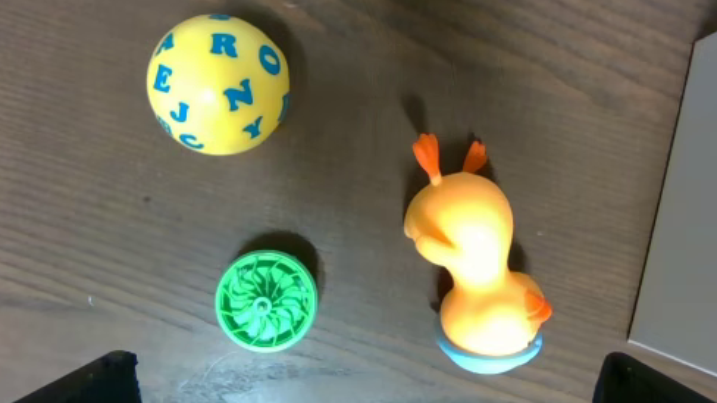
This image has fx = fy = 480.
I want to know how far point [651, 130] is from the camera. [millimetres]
285 mm.
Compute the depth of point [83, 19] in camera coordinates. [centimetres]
26.3 cm.
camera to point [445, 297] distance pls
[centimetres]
24.7 cm.
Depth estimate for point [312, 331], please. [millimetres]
265 mm.
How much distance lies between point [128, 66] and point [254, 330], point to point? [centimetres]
16.0 cm.
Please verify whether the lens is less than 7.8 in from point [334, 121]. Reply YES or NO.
NO.
